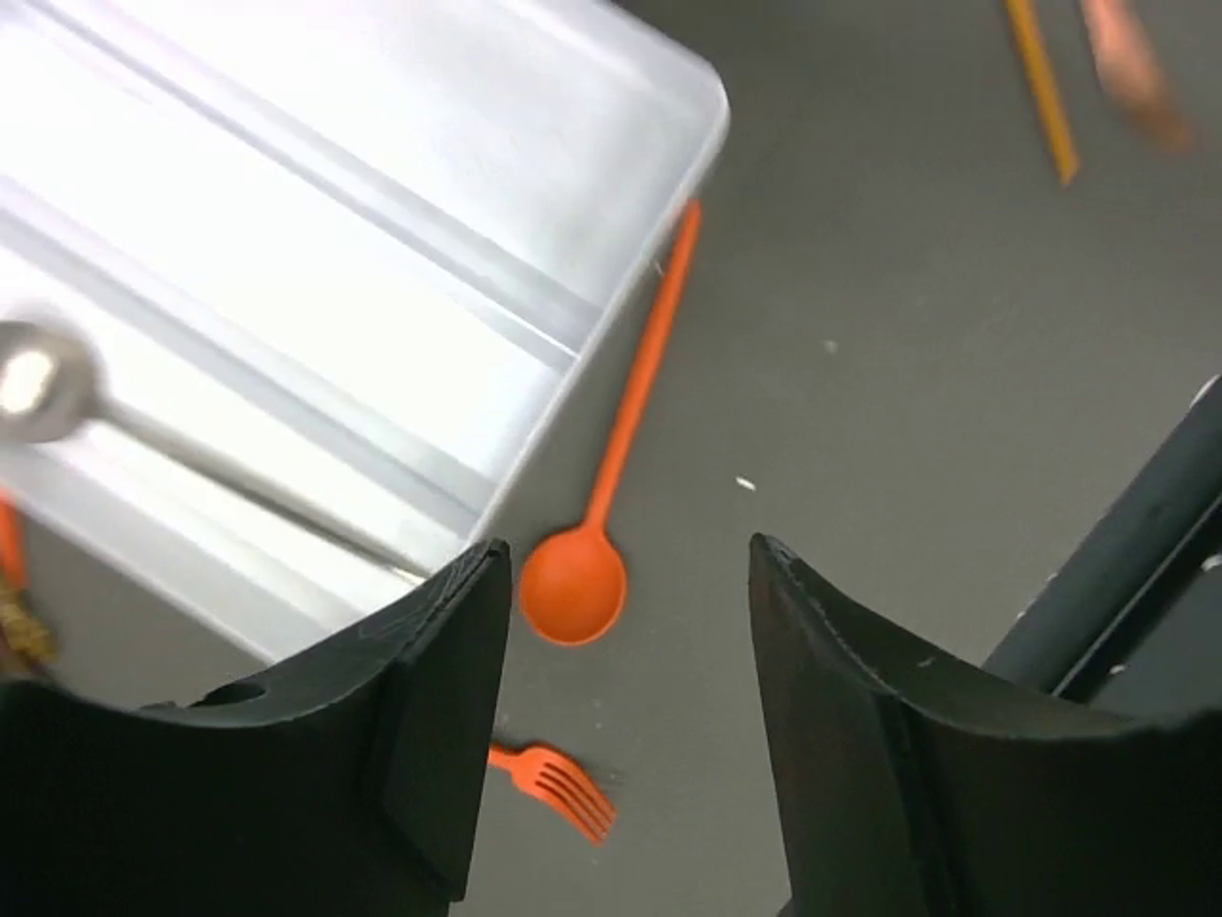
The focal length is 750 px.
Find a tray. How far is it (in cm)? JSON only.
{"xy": [344, 287], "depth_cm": 29.9}
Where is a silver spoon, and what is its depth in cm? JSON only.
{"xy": [39, 373], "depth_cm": 29.1}
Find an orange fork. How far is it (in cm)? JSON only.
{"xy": [554, 780], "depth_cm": 31.6}
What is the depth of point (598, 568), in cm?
30.1
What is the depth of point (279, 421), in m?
0.307
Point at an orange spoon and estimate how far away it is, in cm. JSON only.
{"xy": [573, 583], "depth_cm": 30.2}
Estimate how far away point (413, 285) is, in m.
0.297
